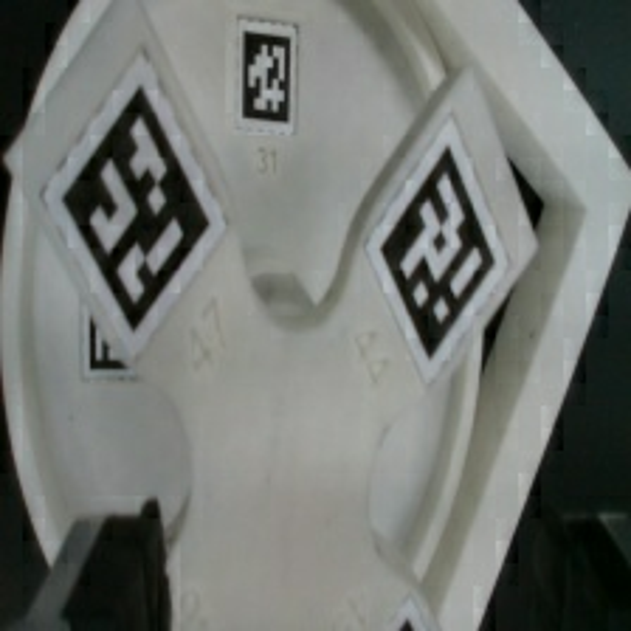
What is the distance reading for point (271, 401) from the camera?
0.097m

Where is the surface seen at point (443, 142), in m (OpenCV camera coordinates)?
(0.027, -0.021, 0.098)

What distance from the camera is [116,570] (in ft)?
0.221

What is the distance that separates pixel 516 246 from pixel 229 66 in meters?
0.130

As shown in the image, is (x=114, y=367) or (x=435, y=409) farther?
(x=435, y=409)

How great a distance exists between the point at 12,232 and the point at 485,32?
0.190 m

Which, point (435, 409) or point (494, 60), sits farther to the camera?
point (435, 409)

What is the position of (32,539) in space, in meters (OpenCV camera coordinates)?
(-0.127, 0.057, 0.196)

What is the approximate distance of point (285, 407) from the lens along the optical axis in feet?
0.319

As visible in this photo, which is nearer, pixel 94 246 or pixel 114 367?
pixel 94 246

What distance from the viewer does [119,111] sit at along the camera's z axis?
8.6 centimetres

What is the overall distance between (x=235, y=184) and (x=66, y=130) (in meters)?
0.111

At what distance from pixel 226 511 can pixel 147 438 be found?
0.379ft

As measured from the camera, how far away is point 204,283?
0.092 metres

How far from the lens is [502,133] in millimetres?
205

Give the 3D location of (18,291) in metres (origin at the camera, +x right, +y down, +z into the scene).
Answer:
(-0.117, -0.004, 0.172)

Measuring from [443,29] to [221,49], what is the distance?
92mm

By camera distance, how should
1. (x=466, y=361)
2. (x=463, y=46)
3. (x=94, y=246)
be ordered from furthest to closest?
1. (x=466, y=361)
2. (x=463, y=46)
3. (x=94, y=246)

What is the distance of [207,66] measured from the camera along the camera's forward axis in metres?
0.187

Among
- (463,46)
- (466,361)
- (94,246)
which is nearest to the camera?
(94,246)

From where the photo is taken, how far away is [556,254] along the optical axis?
0.203 metres

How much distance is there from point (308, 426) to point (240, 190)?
11.1 cm

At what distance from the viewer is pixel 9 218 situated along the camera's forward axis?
16.9 centimetres
